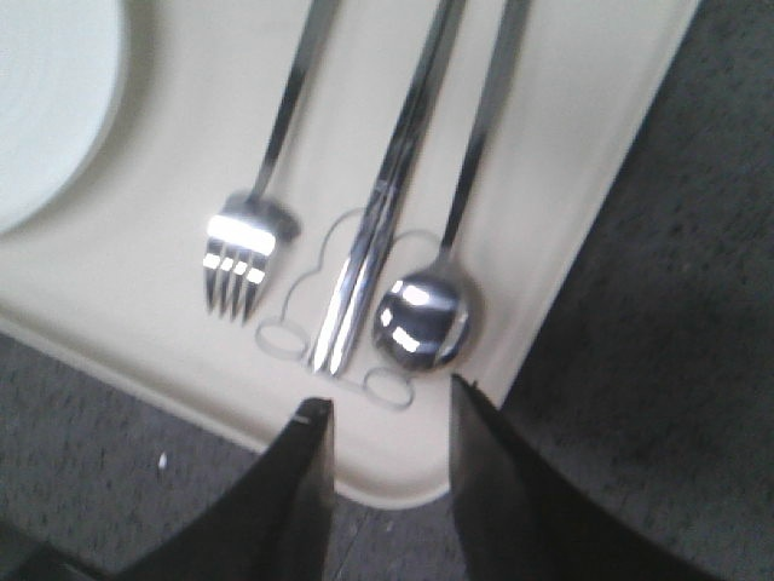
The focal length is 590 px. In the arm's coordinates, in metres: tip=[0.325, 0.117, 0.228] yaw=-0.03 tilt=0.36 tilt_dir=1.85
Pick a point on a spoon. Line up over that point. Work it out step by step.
Spoon: pixel (426, 315)
Where the gripper would land: (429, 356)
Error right in the picture ≈ 0.000 m
Error up in the picture ≈ 0.016 m
Picture right, in the arm's axes = (cos(yaw), sin(yaw)) = (cos(-0.03), sin(-0.03)) = (1.000, -0.030)
Picture up, in the arm's axes = (-sin(yaw), cos(yaw)) = (0.030, 1.000)
Move = error right · picture right + error up · picture up = 0.000 · (1.000, -0.030) + 0.016 · (0.030, 1.000) = (0.000, 0.016) m
New position = tip + move = (0.325, 0.117) + (0.000, 0.016) = (0.325, 0.133) m
Distance to move = √(0.000² + 0.016²) = 0.016 m
Lined up before the move (within 0.02 m)? 0.016 < 0.02, so yes
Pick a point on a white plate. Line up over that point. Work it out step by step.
White plate: pixel (61, 47)
Where the gripper would land: (429, 356)
Error right in the picture ≈ -0.142 m
Error up in the picture ≈ 0.122 m
Picture right, in the arm's axes = (cos(yaw), sin(yaw)) = (cos(-0.03), sin(-0.03)) = (1.000, -0.030)
Picture up, in the arm's axes = (-sin(yaw), cos(yaw)) = (0.030, 1.000)
Move = error right · picture right + error up · picture up = -0.142 · (1.000, -0.030) + 0.122 · (0.030, 1.000) = (-0.138, 0.126) m
New position = tip + move = (0.325, 0.117) + (-0.138, 0.126) = (0.187, 0.243) m
Distance to move = √((-0.138)² + 0.126²) = 0.187 m
Lined up before the move (within 0.02 m)? 0.187 ≥ 0.02, so no
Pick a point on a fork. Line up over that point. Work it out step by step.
Fork: pixel (246, 233)
Where the gripper would land: (429, 356)
Error right in the picture ≈ -0.070 m
Error up in the picture ≈ 0.048 m
Picture right, in the arm's axes = (cos(yaw), sin(yaw)) = (cos(-0.03), sin(-0.03)) = (1.000, -0.030)
Picture up, in the arm's axes = (-sin(yaw), cos(yaw)) = (0.030, 1.000)
Move = error right · picture right + error up · picture up = -0.070 · (1.000, -0.030) + 0.048 · (0.030, 1.000) = (-0.069, 0.050) m
New position = tip + move = (0.325, 0.117) + (-0.069, 0.050) = (0.256, 0.167) m
Distance to move = √((-0.069)² + 0.050²) = 0.085 m
Lined up before the move (within 0.02 m)? 0.085 ≥ 0.02, so no
